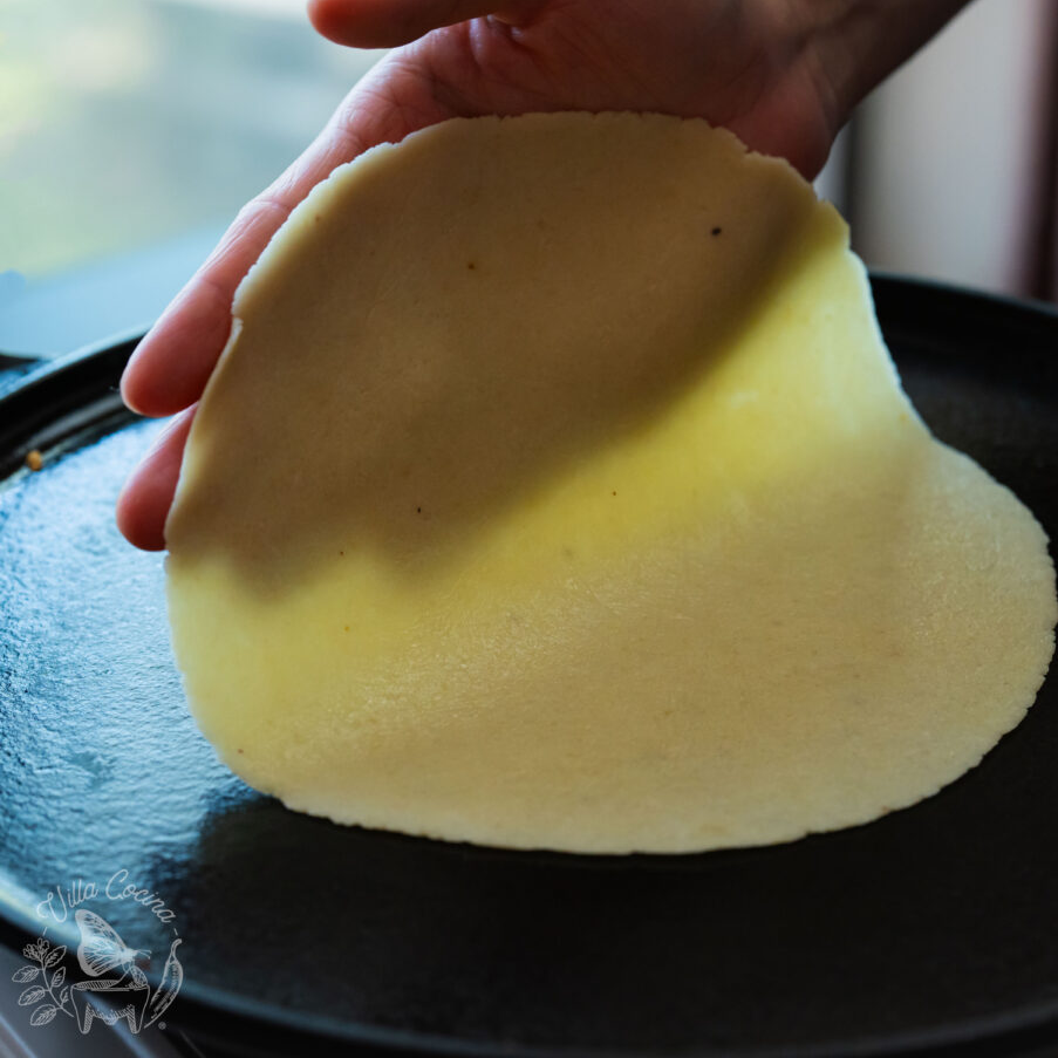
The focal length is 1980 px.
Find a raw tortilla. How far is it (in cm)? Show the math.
Pixel: (587, 510)
Edge pixels: (209, 390), (1049, 654)
Apparent size = √((1049 - 209)² + (654 - 390)²) = 881 px
Actual size ≈ 15.0 cm
Depth = focal length × actual size / apparent size = 1980 × 15.0 / 881 = 33.7 cm
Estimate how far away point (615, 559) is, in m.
0.356
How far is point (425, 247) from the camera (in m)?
0.332
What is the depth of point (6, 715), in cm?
31.9
